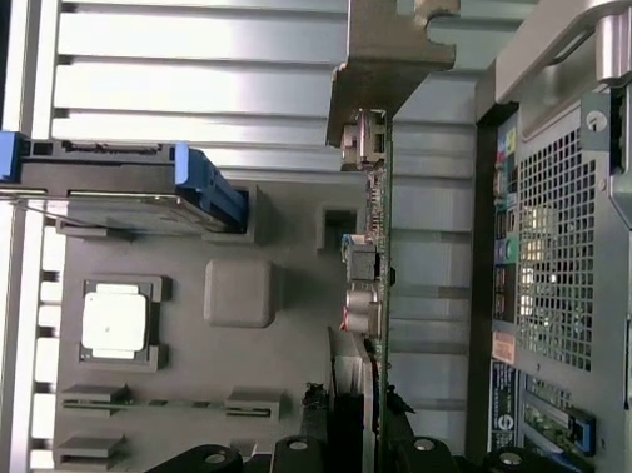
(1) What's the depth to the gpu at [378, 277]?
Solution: 14.1 centimeters.
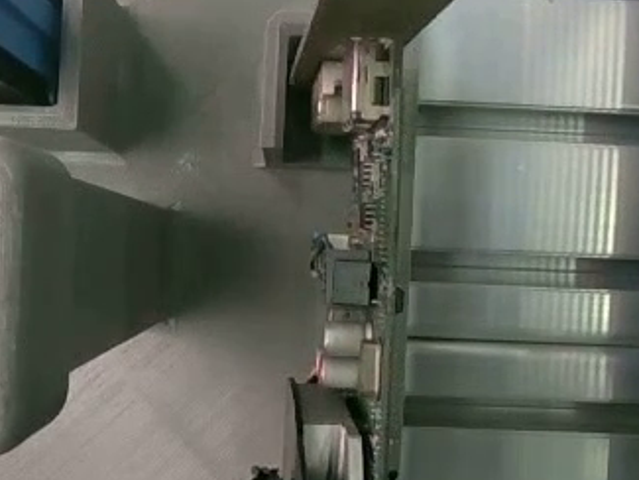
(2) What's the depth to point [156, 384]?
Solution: 20.5 centimeters.
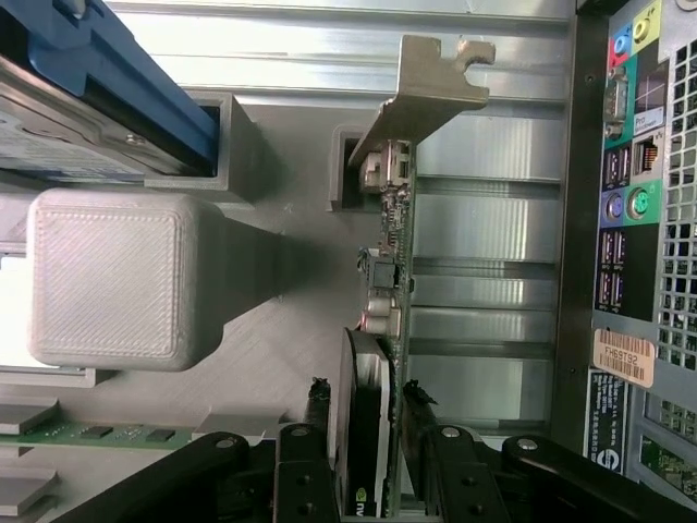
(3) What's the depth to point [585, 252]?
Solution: 19.3 centimeters.
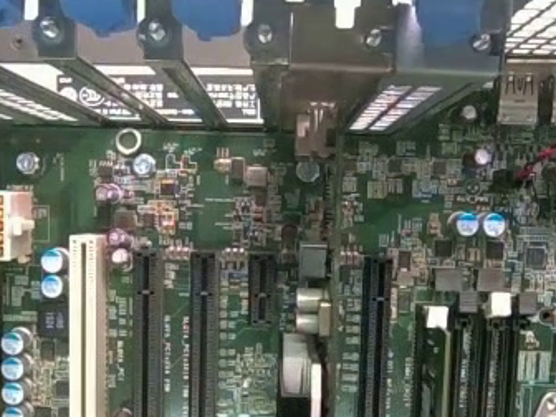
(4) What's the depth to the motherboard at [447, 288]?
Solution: 22.9 centimeters.
